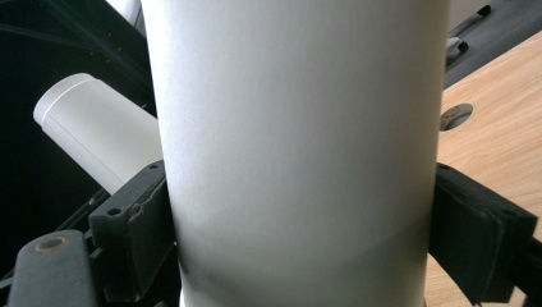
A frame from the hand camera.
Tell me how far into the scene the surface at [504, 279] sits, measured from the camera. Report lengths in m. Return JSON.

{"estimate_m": 0.063}

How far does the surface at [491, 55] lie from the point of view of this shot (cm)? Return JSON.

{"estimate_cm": 139.7}

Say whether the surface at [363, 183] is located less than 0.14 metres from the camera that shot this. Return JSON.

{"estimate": true}

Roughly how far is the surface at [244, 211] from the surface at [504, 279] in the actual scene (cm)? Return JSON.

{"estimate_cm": 6.1}

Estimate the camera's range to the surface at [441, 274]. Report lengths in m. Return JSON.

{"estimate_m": 0.242}

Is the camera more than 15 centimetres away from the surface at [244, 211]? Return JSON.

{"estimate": false}

